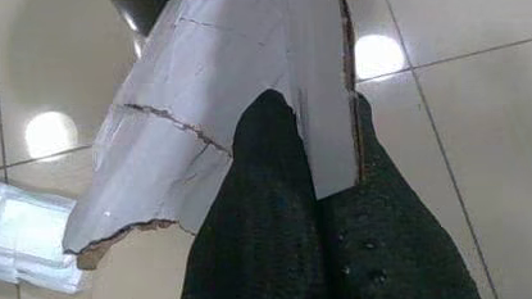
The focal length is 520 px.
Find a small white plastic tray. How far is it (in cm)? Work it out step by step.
Pixel: (18, 231)
Endpoints: (21, 283), (44, 193)
Apparent span = √((44 − 21)² + (283 − 193)²) = 93 px
True span ≈ 10.5 cm
Distance from the camera = focal length × true span ÷ apparent span = 520 × 10.5 ÷ 93 = 58.7 cm
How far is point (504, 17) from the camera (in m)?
0.758
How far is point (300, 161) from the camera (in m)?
0.070
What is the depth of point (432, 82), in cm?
72.0
